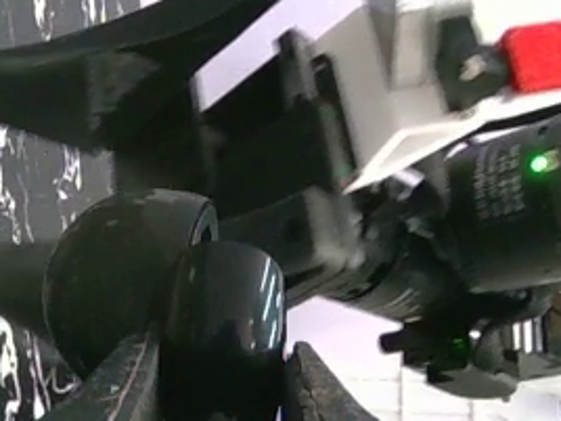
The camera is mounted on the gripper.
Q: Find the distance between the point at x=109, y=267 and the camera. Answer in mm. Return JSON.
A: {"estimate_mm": 147}
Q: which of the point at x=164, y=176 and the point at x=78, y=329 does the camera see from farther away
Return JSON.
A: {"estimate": "point at x=164, y=176"}
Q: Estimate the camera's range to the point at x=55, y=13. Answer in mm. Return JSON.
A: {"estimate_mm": 539}
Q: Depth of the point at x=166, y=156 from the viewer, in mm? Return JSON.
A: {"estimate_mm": 292}
